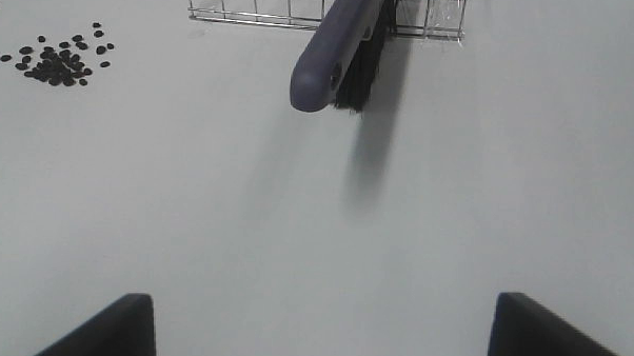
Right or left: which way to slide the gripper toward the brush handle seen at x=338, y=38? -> Right.
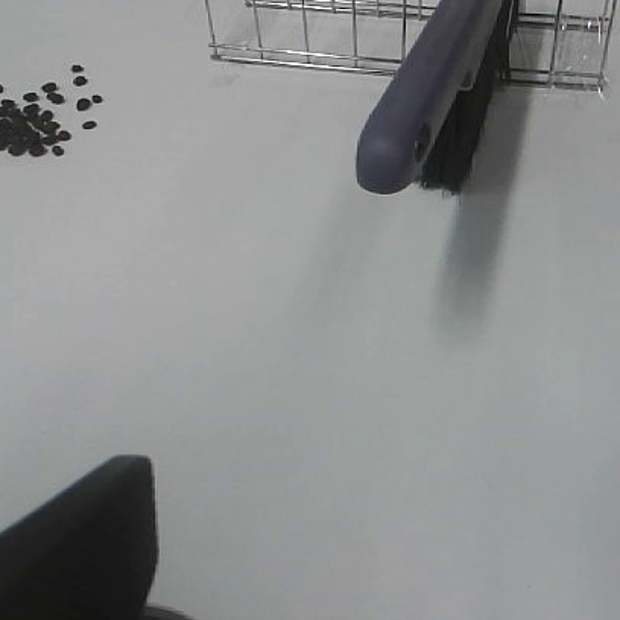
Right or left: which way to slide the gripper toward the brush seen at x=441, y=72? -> Right.
